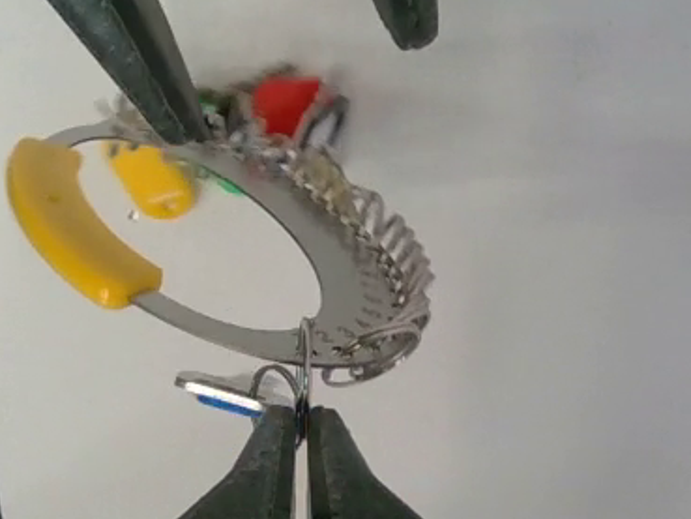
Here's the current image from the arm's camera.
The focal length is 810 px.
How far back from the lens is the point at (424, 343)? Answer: 367 mm
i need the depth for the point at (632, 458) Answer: 420 mm
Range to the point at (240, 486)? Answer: 99 mm
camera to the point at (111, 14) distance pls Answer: 90 mm
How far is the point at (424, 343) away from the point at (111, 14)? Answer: 291 mm
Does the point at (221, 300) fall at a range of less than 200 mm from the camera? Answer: no
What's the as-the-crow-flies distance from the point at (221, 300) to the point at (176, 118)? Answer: 240 mm
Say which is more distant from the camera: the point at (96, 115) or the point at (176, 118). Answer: the point at (96, 115)
